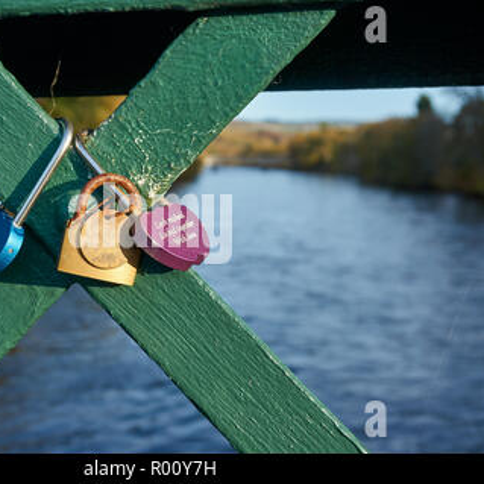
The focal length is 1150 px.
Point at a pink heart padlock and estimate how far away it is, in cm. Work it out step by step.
Location: (172, 235)
Opposite edges: (138, 219), (208, 252)
Apparent span = √((208 - 138)² + (252 - 219)²) = 77 px
True span ≈ 3.8 cm
Depth = focal length × true span / apparent span = 1150 × 3.8 / 77 = 56.8 cm
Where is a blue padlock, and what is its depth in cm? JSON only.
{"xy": [3, 228], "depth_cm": 57.7}
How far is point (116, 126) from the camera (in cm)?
56.1
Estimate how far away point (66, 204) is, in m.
0.572
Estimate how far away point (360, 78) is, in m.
0.719
